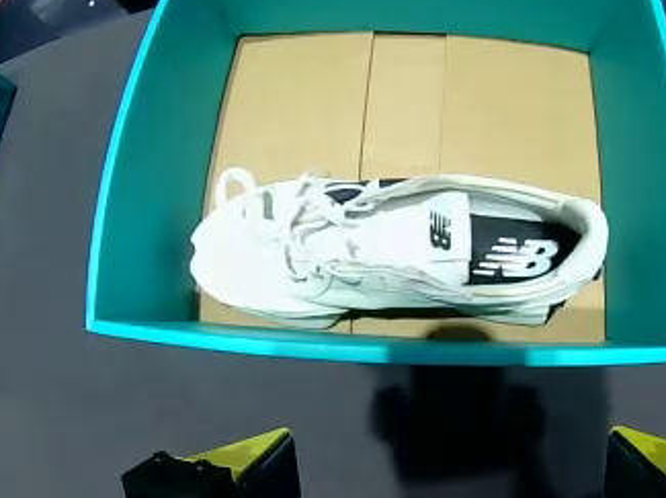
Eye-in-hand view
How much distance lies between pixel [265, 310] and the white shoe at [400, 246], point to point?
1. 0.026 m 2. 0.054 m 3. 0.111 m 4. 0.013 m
3.
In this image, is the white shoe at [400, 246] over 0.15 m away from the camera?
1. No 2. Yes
2.
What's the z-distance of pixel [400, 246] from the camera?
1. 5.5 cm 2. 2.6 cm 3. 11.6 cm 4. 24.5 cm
4.
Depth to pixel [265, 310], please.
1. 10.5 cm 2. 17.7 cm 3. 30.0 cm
3.
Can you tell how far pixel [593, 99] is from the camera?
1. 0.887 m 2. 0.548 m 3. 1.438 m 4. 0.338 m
4.
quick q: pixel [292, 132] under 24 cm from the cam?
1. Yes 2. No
2.
